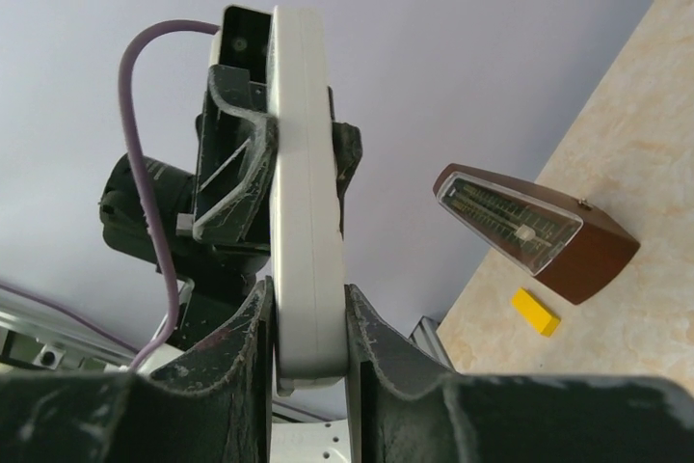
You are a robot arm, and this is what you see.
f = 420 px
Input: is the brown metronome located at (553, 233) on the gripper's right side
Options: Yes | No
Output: Yes
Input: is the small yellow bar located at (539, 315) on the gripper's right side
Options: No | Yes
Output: Yes
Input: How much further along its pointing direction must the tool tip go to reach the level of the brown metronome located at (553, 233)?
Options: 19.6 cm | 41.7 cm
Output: 19.6 cm
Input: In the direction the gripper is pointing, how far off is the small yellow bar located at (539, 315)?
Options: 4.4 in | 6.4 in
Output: 6.4 in
